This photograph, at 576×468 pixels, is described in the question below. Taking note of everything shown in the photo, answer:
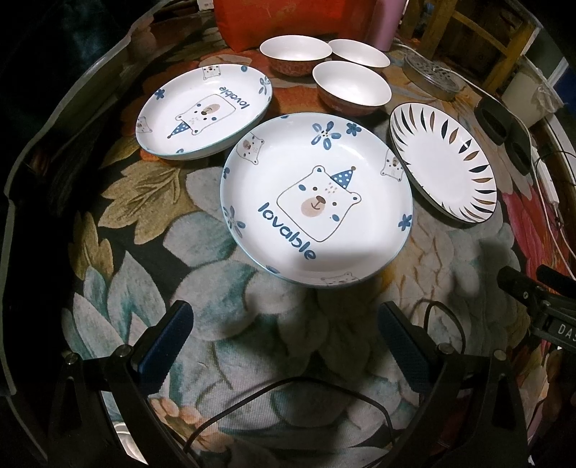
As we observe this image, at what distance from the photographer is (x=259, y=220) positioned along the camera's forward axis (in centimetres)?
20.8

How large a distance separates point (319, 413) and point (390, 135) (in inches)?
12.22

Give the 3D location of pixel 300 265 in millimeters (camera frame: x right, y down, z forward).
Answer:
(12, 22, 196)

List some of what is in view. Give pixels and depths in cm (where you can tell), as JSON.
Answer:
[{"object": "smaller bear plate", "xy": [203, 113], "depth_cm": 24.9}, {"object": "red bag", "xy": [298, 18]}]

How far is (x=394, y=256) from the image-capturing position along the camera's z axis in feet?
0.56

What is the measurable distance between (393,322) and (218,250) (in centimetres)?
16.9

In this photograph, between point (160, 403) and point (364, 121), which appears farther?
point (364, 121)

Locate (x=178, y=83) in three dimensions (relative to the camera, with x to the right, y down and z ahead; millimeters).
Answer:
(-162, -234, 240)

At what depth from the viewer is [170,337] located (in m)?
0.08

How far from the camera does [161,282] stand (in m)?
0.20

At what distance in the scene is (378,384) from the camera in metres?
0.18

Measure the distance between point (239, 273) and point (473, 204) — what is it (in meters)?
0.31

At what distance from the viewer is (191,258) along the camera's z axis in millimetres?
206

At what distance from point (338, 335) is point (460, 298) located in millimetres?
163

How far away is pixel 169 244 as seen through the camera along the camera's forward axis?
0.684 ft

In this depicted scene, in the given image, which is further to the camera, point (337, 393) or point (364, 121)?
point (364, 121)

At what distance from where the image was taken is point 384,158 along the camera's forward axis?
211mm
